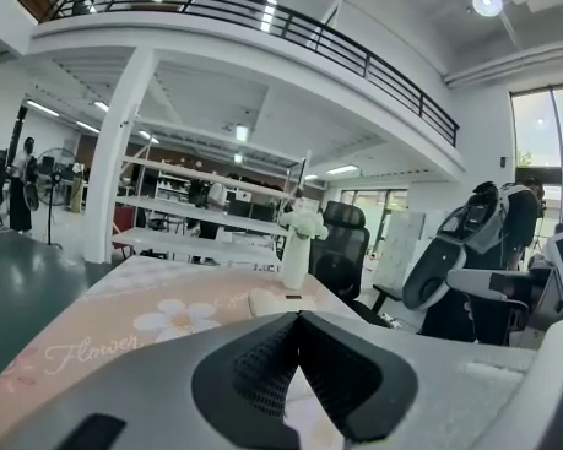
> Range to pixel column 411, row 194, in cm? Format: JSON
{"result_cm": 354.1}
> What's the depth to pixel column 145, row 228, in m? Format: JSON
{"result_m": 2.197}
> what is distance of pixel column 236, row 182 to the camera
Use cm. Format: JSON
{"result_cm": 182.1}
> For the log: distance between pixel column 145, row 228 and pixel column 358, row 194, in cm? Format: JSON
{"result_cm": 532.0}
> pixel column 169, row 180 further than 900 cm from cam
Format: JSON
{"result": false}
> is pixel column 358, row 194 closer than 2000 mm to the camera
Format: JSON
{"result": false}
